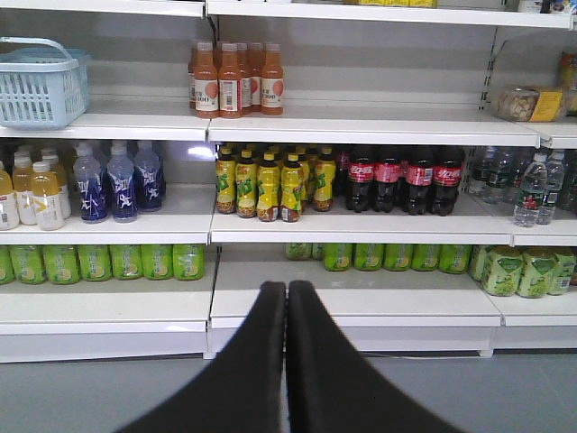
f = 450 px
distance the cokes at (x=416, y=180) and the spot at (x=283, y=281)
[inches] 21.3 inches.
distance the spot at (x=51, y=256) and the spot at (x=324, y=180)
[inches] 34.4 inches.
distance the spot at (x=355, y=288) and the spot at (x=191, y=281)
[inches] 21.4 inches.
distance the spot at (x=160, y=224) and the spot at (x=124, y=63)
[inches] 20.7 inches.
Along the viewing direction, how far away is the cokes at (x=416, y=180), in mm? 1365 millimeters.
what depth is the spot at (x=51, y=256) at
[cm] 139.2 centimeters.
